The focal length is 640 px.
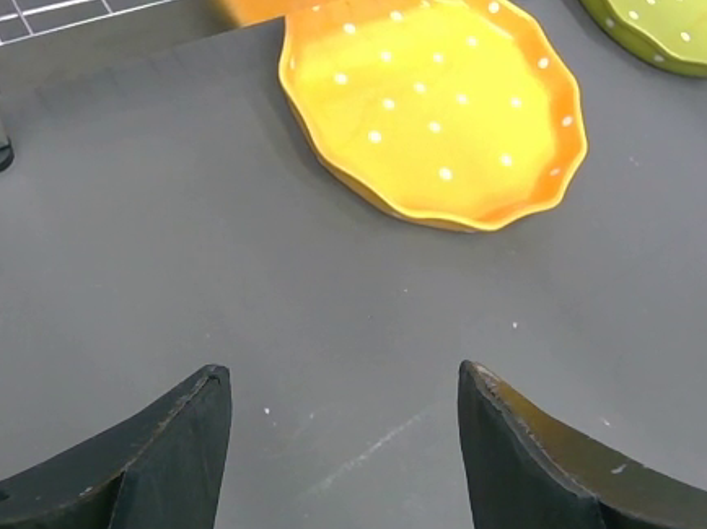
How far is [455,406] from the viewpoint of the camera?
1.066ft

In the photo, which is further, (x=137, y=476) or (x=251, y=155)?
(x=251, y=155)

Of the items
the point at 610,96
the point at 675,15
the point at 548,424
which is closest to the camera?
the point at 548,424

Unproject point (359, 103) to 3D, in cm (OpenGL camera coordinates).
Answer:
(0.3, 9.3, -37.4)

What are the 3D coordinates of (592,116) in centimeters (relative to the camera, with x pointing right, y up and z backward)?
(16.5, 10.3, -45.0)

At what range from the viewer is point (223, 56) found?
371 mm

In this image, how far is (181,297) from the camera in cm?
30.4

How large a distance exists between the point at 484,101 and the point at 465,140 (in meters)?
0.04

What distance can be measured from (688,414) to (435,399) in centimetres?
16.1

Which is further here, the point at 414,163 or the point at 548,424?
the point at 414,163

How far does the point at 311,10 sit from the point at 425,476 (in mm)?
271

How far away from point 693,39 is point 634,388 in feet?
1.00

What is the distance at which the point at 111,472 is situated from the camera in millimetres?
82

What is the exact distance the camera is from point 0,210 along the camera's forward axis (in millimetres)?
293

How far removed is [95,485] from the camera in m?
0.08

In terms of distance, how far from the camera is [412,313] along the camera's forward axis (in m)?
0.34

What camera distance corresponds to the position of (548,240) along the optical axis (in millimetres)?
390

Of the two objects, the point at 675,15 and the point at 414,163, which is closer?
the point at 414,163

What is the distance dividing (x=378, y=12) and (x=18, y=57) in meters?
0.23

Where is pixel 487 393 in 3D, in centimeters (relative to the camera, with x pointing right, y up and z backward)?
(2.5, -2.4, -11.9)

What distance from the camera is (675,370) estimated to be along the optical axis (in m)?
0.38

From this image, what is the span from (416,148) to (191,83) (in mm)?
132

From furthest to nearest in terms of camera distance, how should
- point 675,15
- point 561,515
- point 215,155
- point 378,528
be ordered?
1. point 675,15
2. point 215,155
3. point 378,528
4. point 561,515
